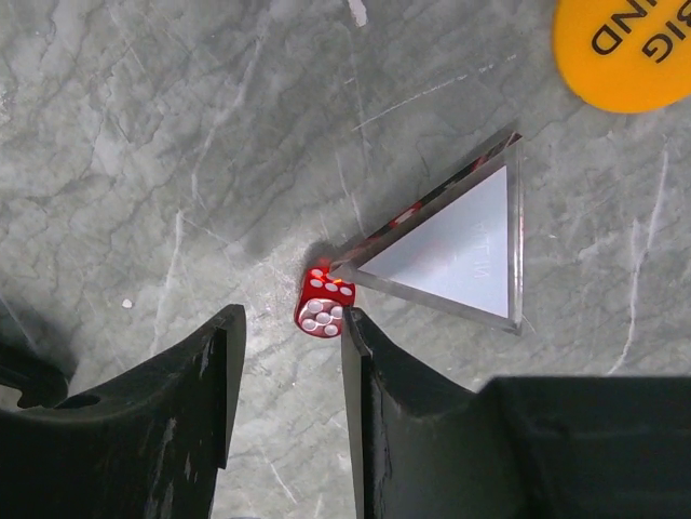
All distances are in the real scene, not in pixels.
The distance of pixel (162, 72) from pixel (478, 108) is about 9 cm.
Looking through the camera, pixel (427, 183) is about 15 cm away.
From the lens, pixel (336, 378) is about 19 cm away.
